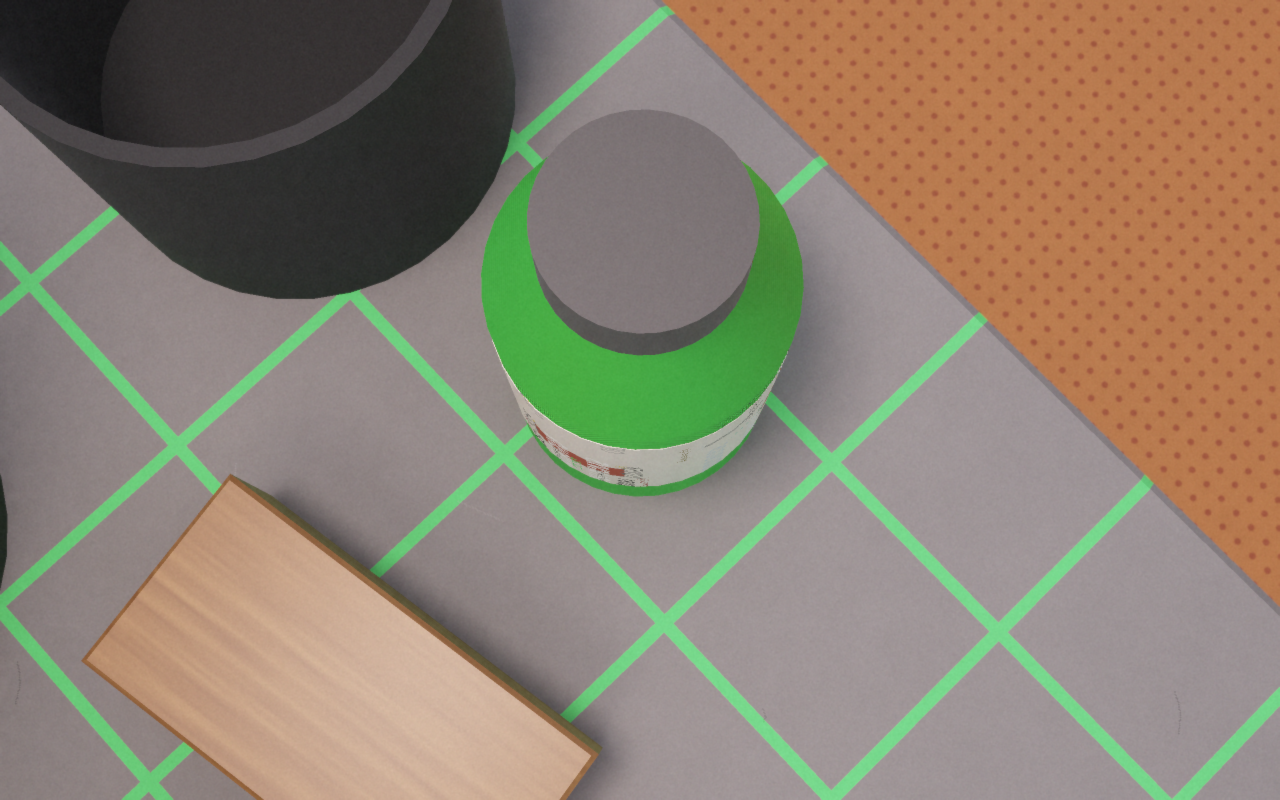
the block at [323, 673] depth (cm) = 25.0
more distant of the spot at pixel [1206, 419] / the bottle at [642, 301] = spot at pixel [1206, 419]
the spot at pixel [326, 75] depth (cm) = 29.8
closest between the spot at pixel [382, 593] and the spot at pixel [765, 83] = spot at pixel [382, 593]
camera depth of the spot at pixel [737, 289] (cm) = 19.7
the spot at pixel [606, 354] camera range (cm) = 20.8
